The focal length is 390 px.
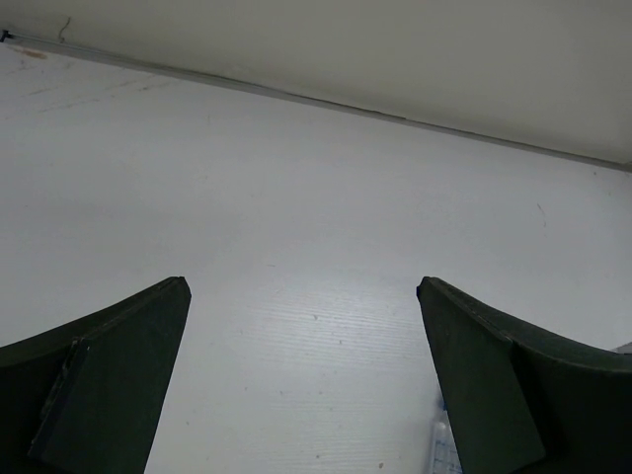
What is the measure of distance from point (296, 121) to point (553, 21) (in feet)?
1.186

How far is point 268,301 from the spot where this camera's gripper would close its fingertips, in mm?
313

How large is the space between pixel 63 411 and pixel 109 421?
1.9cm

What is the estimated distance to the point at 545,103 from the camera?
61.6cm

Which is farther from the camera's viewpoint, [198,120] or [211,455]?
[198,120]

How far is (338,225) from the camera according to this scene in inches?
20.53

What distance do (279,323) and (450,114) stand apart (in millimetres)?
453

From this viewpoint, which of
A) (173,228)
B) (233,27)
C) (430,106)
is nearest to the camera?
(173,228)

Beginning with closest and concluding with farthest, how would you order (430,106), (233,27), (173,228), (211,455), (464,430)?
(464,430), (211,455), (173,228), (233,27), (430,106)

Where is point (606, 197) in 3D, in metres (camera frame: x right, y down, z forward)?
(0.522, -0.081, 0.692)

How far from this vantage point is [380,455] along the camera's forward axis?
16.34 inches

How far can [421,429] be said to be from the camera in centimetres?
43.7

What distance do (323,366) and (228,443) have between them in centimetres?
12.6

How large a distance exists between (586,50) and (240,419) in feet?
2.129

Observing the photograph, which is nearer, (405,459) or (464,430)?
(464,430)

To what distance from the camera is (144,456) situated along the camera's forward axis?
11.3 cm

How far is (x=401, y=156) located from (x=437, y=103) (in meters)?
0.115

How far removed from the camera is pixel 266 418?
0.402 metres

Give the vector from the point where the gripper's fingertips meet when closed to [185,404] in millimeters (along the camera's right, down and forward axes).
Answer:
(-129, 147, 238)

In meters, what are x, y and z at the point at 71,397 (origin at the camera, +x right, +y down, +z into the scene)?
(-0.052, 0.032, 0.080)

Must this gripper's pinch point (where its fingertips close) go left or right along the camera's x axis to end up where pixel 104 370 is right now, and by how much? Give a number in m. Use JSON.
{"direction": "left", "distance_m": 0.046}

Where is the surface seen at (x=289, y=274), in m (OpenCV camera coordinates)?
(-0.036, 0.039, 0.475)

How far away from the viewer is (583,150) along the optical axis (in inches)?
28.31

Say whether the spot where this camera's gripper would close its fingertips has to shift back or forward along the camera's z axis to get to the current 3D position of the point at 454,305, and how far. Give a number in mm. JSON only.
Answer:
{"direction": "back", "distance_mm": 36}

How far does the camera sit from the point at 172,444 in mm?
371

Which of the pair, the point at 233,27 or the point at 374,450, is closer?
the point at 374,450

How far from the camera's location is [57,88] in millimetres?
500
